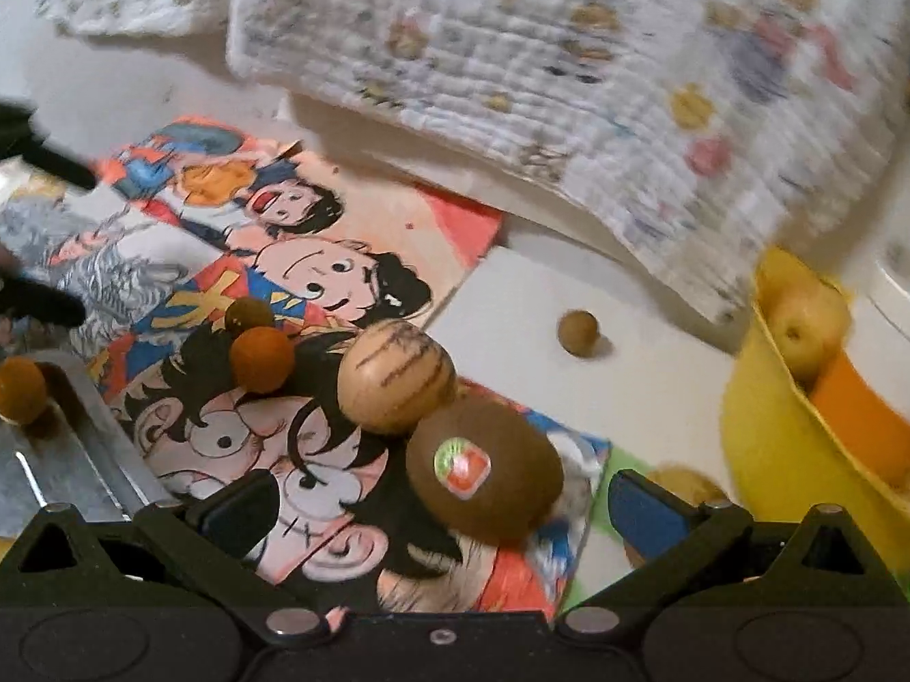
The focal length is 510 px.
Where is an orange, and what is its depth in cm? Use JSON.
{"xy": [261, 356], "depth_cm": 23.6}
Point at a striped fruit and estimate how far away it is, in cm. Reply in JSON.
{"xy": [397, 375], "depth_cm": 21.8}
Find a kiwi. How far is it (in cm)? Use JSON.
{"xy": [485, 470], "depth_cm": 18.7}
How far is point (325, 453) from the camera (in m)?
0.230
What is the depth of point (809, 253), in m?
0.271
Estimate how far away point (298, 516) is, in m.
0.203
